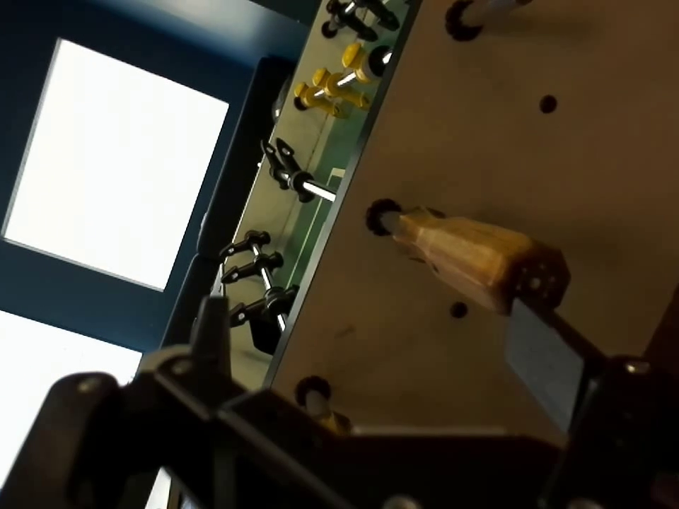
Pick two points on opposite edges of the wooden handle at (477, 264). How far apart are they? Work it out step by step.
Real size ~ 3.2 cm
Edges: (464, 294), (494, 226)
Size in the image = sqrt((494 - 464)**2 + (294 - 226)**2) = 74 px
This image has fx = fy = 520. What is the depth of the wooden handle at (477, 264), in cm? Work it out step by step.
Distance from the camera = focal length * real size / size in the image = 520 * 3.2 / 74 = 22.5 cm
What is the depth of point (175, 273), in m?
4.149
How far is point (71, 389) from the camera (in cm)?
10.5
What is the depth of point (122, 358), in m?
4.233
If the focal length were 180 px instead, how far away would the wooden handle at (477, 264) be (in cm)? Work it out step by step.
Distance from the camera = focal length * real size / size in the image = 180 * 3.2 / 74 = 7.8 cm
